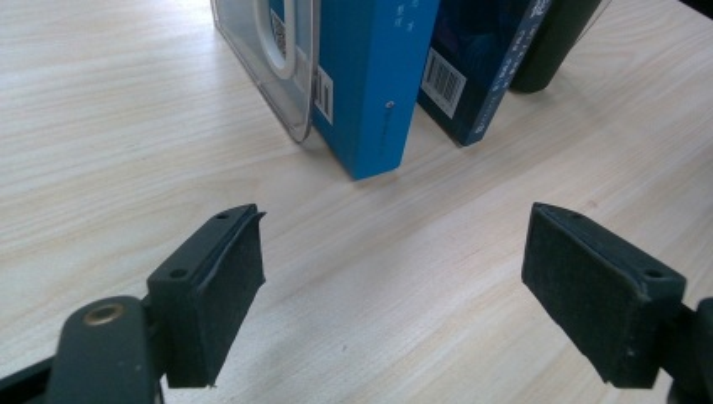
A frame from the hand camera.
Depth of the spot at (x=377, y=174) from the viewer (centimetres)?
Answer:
It's about 20.5 centimetres away.
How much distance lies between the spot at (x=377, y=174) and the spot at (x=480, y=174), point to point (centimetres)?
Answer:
Looks like 6.5 centimetres.
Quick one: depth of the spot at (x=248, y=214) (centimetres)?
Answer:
It's roughly 9.2 centimetres from the lens.
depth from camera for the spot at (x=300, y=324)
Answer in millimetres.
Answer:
153 millimetres or so.
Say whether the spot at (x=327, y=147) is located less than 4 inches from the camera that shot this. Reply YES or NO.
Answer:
NO
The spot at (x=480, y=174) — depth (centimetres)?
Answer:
Depth: 22.0 centimetres.
